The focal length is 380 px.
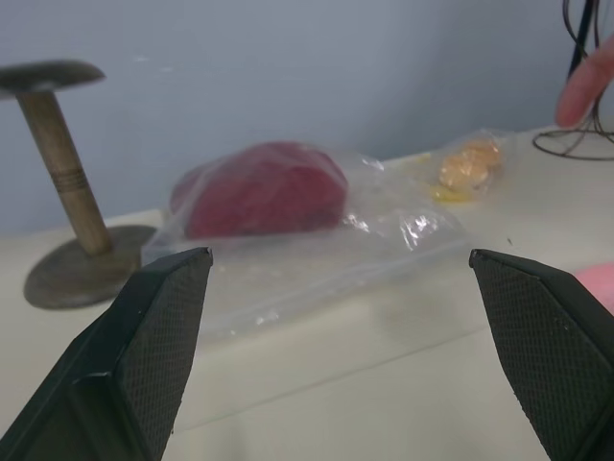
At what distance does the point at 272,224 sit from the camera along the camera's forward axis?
15.08 inches

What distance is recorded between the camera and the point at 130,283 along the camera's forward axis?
73 millimetres

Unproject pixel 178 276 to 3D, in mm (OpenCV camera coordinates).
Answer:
(-26, 9, 78)

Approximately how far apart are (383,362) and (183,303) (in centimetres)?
22.9

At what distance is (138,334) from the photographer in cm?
6.1

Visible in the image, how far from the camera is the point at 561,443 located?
66 millimetres

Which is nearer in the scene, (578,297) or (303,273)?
(578,297)

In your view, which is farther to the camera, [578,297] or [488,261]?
[488,261]

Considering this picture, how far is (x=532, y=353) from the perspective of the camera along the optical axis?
2.95 inches

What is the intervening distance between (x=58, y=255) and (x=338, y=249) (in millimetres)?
342

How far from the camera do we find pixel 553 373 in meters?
0.07

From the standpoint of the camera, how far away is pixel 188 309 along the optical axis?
0.08 meters

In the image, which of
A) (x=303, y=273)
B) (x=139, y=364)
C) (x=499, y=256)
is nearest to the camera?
(x=139, y=364)

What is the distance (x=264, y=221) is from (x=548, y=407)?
327 mm

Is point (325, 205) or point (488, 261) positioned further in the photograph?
point (325, 205)

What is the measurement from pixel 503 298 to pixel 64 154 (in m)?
0.42

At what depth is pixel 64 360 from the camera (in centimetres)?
5.8

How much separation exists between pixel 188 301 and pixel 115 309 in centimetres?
1.9

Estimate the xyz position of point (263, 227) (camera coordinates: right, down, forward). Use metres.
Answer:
(-0.044, -0.004, 0.383)

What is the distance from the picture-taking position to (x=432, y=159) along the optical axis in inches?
22.13

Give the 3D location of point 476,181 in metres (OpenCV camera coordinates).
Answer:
(0.223, -0.065, 0.500)

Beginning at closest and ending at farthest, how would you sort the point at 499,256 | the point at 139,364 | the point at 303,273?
1. the point at 139,364
2. the point at 499,256
3. the point at 303,273

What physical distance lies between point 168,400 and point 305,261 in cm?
28.9
